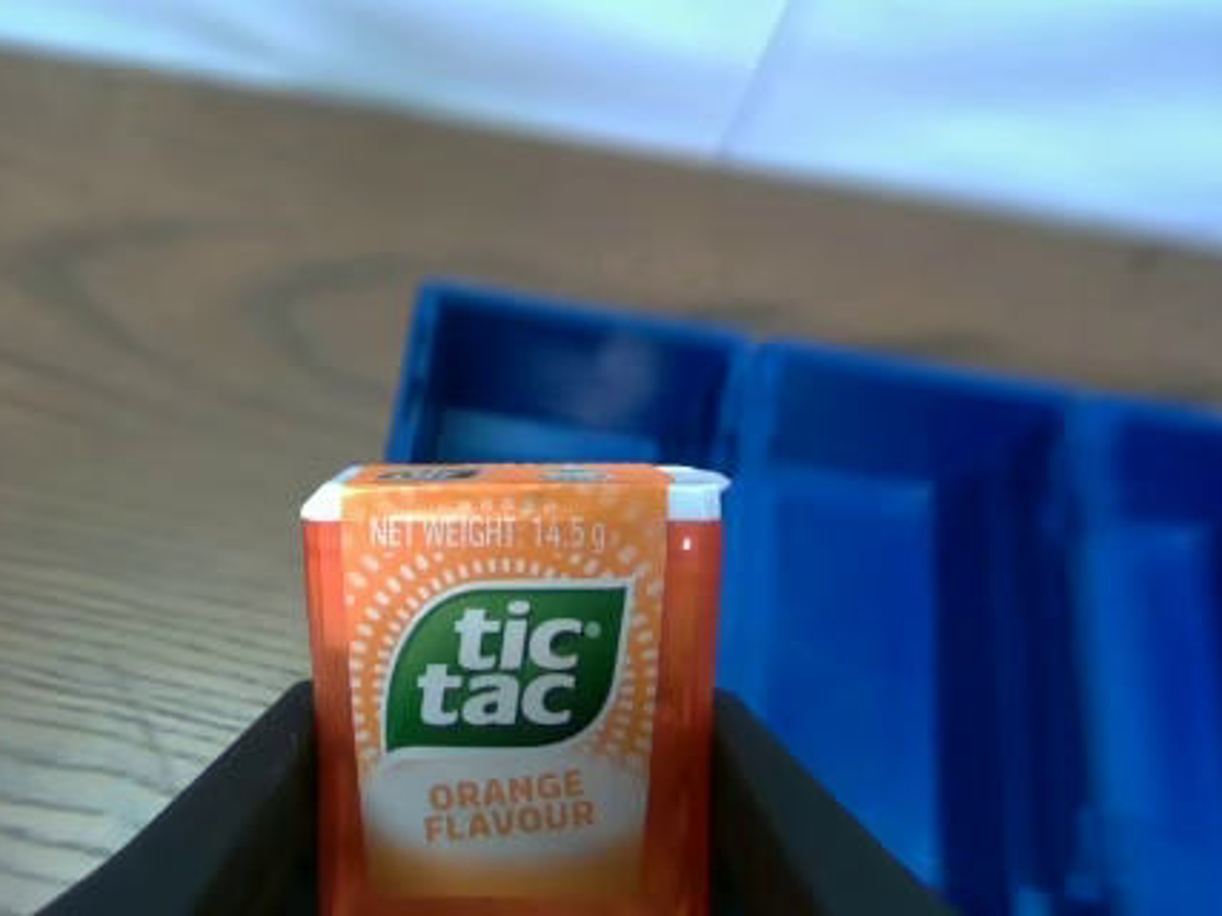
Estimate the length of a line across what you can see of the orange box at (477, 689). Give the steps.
Physical size ~ 3.1 cm
Edge pixels: (316, 689), (711, 689)
Apparent size = 711 - 316 = 395 px
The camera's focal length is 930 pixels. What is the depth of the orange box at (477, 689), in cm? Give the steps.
Depth = focal length * physical size / apparent size = 930 * 3.1 / 395 = 7.3 cm
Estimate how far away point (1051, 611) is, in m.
0.258
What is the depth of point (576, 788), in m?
0.074
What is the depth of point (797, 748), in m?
0.303
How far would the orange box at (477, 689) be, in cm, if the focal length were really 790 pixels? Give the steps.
Depth = focal length * physical size / apparent size = 790 * 3.1 / 395 = 6.2 cm
